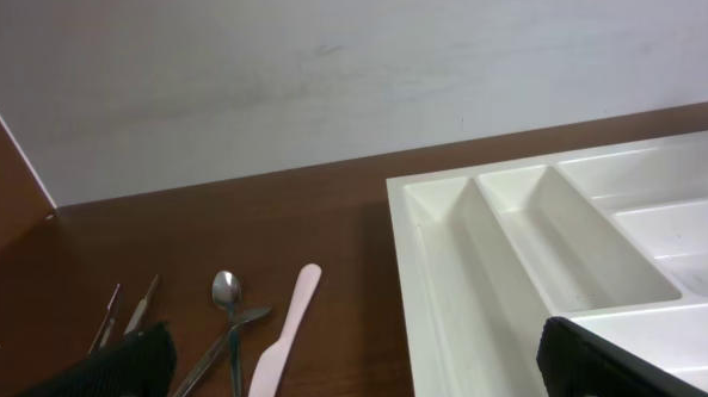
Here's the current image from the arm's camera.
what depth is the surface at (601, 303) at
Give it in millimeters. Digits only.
298
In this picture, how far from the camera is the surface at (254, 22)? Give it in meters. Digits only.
0.539
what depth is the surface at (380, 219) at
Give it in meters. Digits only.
0.457
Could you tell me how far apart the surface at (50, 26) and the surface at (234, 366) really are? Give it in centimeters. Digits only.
55.4
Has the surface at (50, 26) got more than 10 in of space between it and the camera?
Yes
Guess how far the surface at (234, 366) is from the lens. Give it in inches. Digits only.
12.1
